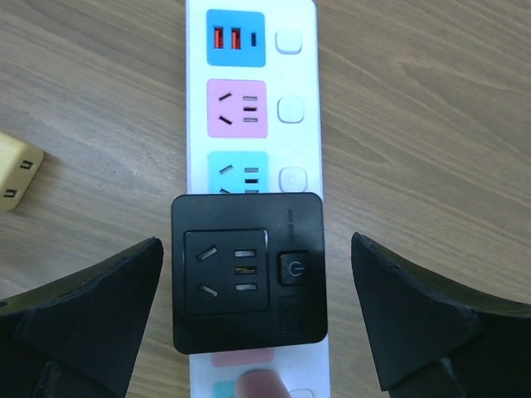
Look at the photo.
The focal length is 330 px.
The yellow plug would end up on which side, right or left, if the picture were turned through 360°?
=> left
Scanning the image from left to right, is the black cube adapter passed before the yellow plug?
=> no
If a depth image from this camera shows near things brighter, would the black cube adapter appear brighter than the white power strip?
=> yes
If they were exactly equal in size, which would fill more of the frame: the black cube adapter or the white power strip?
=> the black cube adapter
